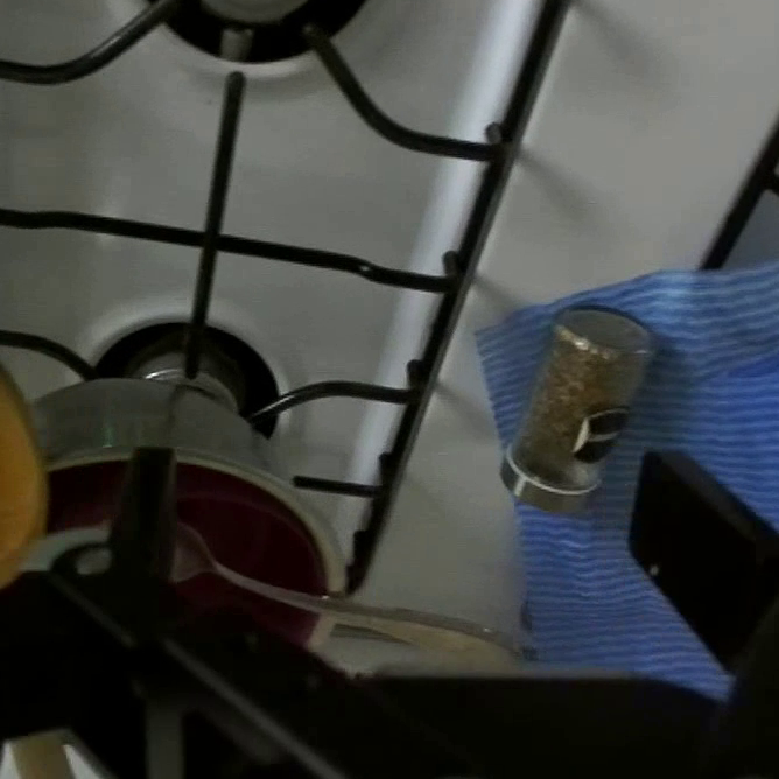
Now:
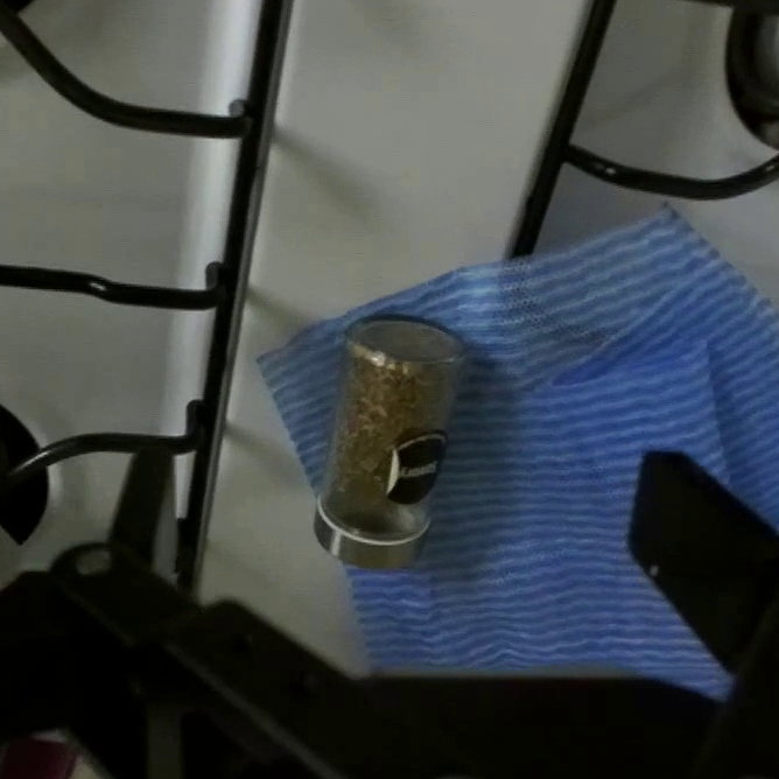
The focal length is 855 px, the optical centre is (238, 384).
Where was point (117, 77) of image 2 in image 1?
[392, 97]
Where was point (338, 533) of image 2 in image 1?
[523, 479]
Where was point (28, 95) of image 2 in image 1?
[319, 105]
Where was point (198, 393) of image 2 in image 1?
[418, 355]
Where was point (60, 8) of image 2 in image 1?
[358, 39]
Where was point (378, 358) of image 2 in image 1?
[583, 343]
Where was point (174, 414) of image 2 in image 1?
[392, 369]
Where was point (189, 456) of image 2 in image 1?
[401, 405]
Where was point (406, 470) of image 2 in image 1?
[592, 435]
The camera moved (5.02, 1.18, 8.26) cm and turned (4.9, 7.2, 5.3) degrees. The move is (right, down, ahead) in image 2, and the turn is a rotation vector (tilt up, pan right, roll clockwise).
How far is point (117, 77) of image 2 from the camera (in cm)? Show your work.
In image 1: (392, 97)
Lens distortion: small
With the camera's turn undone = (392, 97) rotated by (-4.9, -7.2, -5.3) degrees = (258, 172)
Disparity in x = 258 − 117 = 141 px
Pixels from centre = 258 − 238 = 20 px
Depth = (focal length × move right − pixels from centre × move ahead) ÷ disparity = (855 × 5.02 − 20 × 8.26) ÷ 141 = (4292.1 − 165.2) ÷ 141 = 4126.9 ÷ 141 = 29.3 cm
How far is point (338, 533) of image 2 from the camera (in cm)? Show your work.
In image 1: (523, 479)
Lens distortion: small
With the camera's turn undone = (523, 479) rotated by (-4.9, -7.2, -5.3) degrees = (421, 528)
Disparity in x = 421 − 338 = 83 px
Pixels from centre = 421 − 238 = 183 px
Depth = (focal length × move right − pixels from centre × move ahead) ÷ disparity = (855 × 5.02 − 183 × 8.26) ÷ 83 = (4292.1 − 1511.58) ÷ 83 = 2780.52 ÷ 83 = 33.5 cm
